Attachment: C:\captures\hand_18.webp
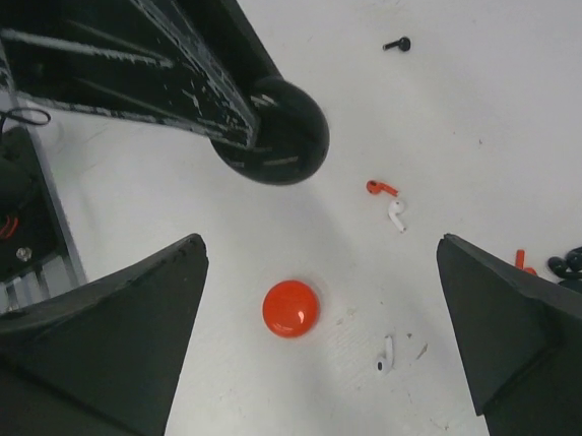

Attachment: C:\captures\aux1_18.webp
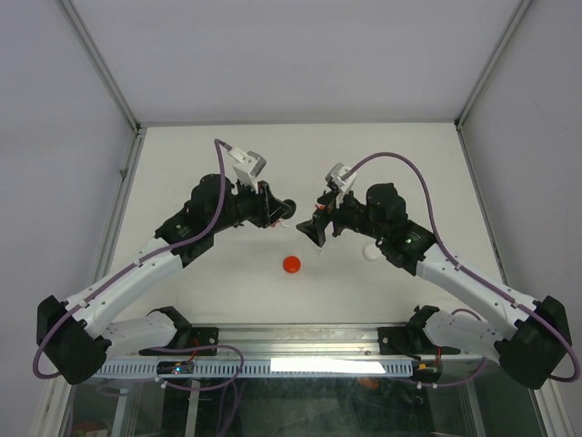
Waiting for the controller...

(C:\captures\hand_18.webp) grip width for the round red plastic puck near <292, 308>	50 millimeters.
